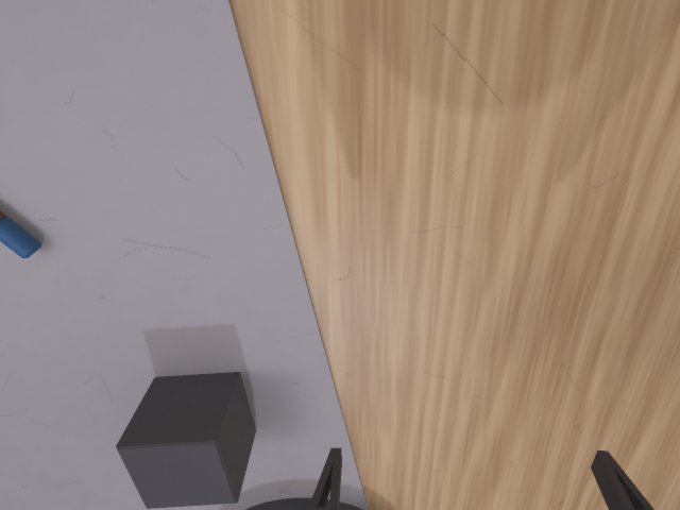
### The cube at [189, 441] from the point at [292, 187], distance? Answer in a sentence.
The distance from the cube at [189, 441] to the point at [292, 187] is 4.0 inches.

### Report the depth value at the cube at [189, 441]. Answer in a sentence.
By my estimate, the cube at [189, 441] is 6.9 inches from the camera.

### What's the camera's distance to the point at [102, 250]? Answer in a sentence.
The point at [102, 250] sits 7.1 inches from the camera.

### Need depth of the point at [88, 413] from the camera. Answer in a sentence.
The photo places the point at [88, 413] at a depth of 8.8 inches.

